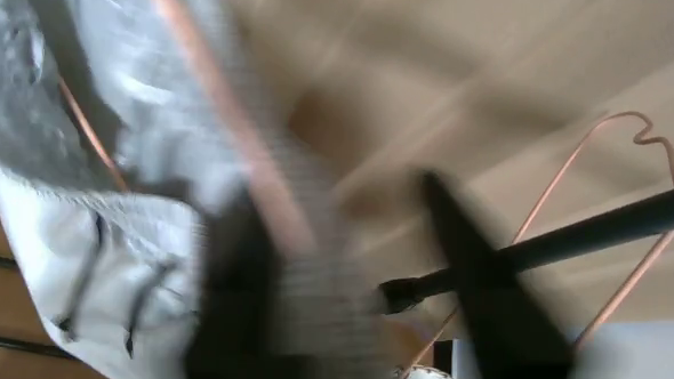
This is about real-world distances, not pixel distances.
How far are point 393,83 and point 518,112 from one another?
186 millimetres

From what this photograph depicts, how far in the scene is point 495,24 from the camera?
409 mm

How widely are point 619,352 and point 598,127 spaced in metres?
0.626

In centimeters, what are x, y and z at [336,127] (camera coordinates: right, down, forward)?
(0.1, -9.6, 58.6)

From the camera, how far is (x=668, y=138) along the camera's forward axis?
539 millimetres

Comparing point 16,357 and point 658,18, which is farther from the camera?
point 16,357

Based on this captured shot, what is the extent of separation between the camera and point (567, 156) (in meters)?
0.606

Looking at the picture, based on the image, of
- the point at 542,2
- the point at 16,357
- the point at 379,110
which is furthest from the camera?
the point at 16,357

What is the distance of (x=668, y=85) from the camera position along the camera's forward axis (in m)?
0.457

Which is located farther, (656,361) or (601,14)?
(656,361)

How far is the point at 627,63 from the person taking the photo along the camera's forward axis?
1.439 feet

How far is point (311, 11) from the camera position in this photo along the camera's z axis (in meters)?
0.407

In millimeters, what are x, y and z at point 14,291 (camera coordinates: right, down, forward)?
(-702, 223, 783)

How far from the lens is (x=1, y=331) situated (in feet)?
2.465

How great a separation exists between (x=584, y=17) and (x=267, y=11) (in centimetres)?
33.7

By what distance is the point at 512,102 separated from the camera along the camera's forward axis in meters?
0.513

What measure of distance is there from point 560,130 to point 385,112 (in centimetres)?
26.0

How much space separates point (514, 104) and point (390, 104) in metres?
0.170

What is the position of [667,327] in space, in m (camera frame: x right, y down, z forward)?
(0.699, 0.291, 0.794)

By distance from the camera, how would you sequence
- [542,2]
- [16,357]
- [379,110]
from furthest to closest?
1. [16,357]
2. [379,110]
3. [542,2]

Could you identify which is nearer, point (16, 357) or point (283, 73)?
point (283, 73)

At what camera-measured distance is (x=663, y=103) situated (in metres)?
0.484

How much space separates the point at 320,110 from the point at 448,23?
0.214 meters
